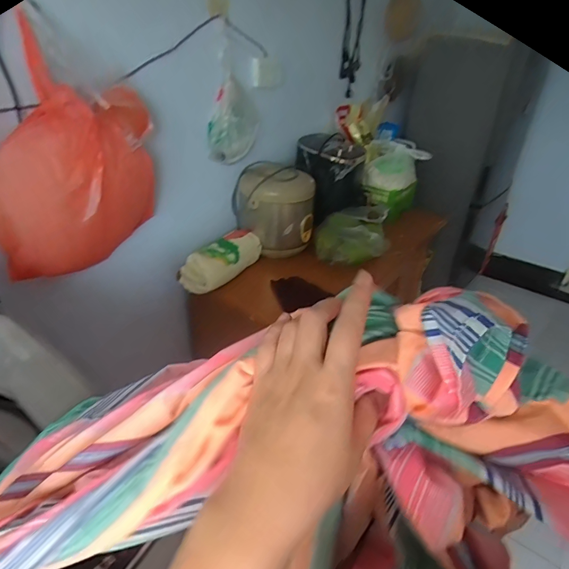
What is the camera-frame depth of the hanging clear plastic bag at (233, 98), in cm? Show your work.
Edge pixels: (229, 40), (210, 159)
True span across the view ≈ 38.0 cm
Span in pixels = √((229 − 210)² + (159 − 40)²) = 121 px
Focal length ≈ 390 px
Depth = focal length × true span ÷ span in pixels = 390 × 38.0 ÷ 121 = 122.5 cm
